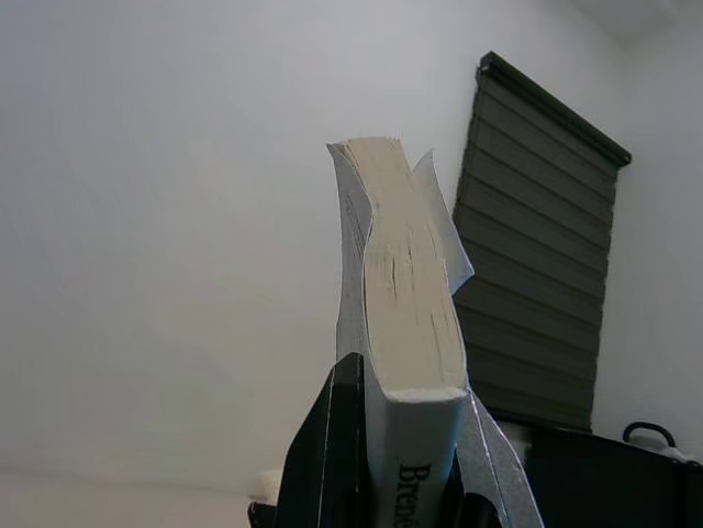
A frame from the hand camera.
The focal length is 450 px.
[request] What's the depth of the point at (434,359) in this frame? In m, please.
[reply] About 0.066 metres.
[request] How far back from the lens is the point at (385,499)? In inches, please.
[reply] About 2.7 inches.
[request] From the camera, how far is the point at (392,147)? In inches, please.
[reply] About 4.8 inches.
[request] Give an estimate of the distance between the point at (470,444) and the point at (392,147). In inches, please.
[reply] About 3.1 inches.
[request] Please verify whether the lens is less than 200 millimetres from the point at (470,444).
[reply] Yes.
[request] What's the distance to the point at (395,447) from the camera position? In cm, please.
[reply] About 6.4 centimetres.
